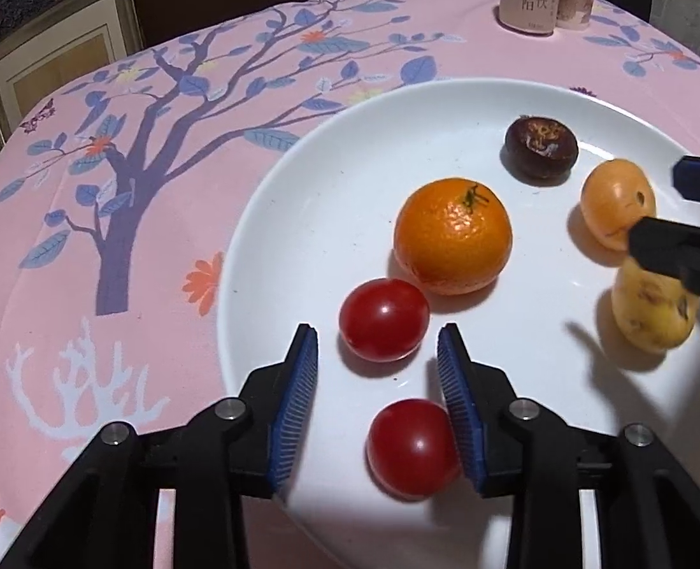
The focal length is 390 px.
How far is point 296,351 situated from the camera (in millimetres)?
109

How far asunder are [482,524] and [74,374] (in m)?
0.187

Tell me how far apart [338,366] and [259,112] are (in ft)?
0.666

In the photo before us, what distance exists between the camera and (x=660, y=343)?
113mm

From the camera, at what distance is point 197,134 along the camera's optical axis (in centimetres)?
25.2

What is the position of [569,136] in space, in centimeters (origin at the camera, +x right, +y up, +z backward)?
(11.6, 7.6, -17.3)

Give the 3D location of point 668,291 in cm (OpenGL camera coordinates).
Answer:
(11.5, -0.6, -10.8)

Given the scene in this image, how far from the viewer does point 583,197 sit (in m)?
0.148

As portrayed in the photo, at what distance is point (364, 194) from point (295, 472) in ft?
0.428

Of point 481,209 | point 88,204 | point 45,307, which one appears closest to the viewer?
point 481,209

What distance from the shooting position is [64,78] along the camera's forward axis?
836 mm

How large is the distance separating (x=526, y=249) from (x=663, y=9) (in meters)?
1.755

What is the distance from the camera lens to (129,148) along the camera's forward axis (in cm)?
25.5

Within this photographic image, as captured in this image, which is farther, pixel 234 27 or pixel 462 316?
pixel 234 27

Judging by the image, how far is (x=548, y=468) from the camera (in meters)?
0.060

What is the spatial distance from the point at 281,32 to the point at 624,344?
40.3 cm

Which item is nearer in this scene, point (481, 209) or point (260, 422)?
point (260, 422)

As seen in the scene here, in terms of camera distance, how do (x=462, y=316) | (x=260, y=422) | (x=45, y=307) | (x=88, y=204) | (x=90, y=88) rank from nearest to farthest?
(x=260, y=422)
(x=462, y=316)
(x=45, y=307)
(x=88, y=204)
(x=90, y=88)

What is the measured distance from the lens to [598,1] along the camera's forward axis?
1.229ft

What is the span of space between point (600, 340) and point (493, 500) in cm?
7.8

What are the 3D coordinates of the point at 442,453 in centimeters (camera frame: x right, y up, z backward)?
(2.4, -4.7, -9.9)

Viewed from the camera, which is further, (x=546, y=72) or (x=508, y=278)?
(x=546, y=72)

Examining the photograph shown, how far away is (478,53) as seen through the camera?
0.288 meters
